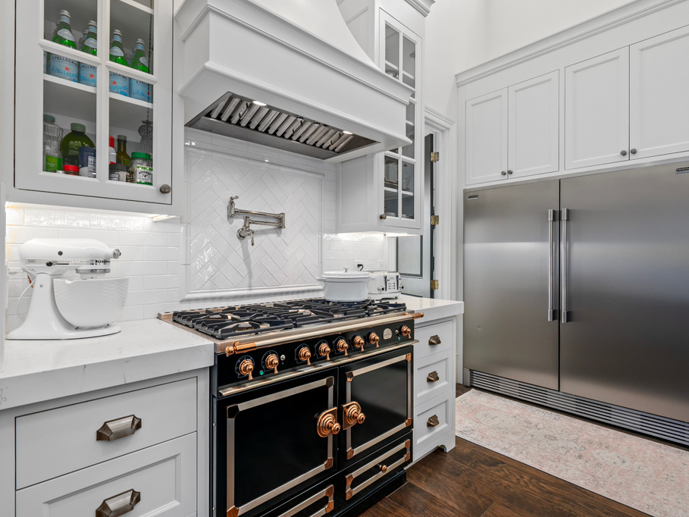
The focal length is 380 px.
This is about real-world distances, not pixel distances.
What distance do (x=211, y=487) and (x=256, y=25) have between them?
5.55 ft

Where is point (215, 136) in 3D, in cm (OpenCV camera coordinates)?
(-67, -63, 196)

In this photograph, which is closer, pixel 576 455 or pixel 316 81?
pixel 316 81

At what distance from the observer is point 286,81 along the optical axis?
1.60 metres

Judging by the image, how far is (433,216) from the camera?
3321 millimetres

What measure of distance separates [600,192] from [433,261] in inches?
52.5

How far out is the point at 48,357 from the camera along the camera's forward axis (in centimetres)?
106

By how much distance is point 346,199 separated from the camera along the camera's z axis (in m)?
2.48

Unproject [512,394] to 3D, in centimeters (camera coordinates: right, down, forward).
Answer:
(137, 111, 306)

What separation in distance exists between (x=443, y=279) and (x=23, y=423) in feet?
9.62

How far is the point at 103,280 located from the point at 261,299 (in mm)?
923

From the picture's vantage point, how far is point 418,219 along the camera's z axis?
263cm

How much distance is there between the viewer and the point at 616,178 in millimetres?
2549

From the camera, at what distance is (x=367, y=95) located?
1.94m

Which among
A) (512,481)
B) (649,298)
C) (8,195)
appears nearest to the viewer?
(8,195)

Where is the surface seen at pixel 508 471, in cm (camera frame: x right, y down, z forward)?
(89, 116, 204)

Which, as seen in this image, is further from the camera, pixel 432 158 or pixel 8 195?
pixel 432 158

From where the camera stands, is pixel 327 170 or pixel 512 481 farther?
pixel 327 170

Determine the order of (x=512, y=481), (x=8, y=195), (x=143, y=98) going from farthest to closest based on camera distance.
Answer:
(x=512, y=481) > (x=143, y=98) > (x=8, y=195)

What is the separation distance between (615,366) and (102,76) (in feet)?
10.8

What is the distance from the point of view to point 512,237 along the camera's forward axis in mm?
3033

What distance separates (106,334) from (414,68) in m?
2.35

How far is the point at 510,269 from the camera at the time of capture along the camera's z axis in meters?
3.04
